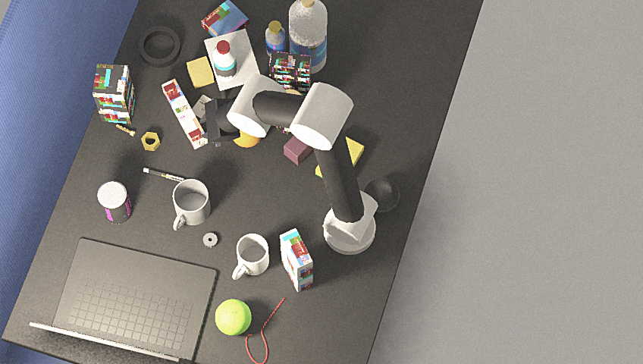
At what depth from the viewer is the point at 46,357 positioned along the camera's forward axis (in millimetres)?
4223

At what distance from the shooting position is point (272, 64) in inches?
137.35

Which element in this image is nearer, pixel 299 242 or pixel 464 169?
pixel 299 242

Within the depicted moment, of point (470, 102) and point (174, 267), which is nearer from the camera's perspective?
point (174, 267)

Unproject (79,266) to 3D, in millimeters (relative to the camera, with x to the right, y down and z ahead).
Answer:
(-554, 194, 3481)

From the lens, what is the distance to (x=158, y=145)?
11.781 feet

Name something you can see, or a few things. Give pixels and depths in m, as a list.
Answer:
- block (296, 149): 3.537 m
- bottle (224, 61): 3.471 m

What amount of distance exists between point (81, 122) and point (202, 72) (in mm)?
781

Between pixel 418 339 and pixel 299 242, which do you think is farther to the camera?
pixel 418 339

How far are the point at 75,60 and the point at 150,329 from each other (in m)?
0.936

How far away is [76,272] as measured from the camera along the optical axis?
11.403 feet

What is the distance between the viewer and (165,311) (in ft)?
11.303

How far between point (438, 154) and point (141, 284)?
127.3cm

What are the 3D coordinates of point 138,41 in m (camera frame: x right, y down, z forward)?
(-0.446, -0.343, 3.694)

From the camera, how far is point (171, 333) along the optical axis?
3.426m

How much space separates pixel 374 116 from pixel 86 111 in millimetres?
1034

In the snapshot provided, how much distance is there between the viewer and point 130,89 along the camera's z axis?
356.4 centimetres

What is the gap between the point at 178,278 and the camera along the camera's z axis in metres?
3.472
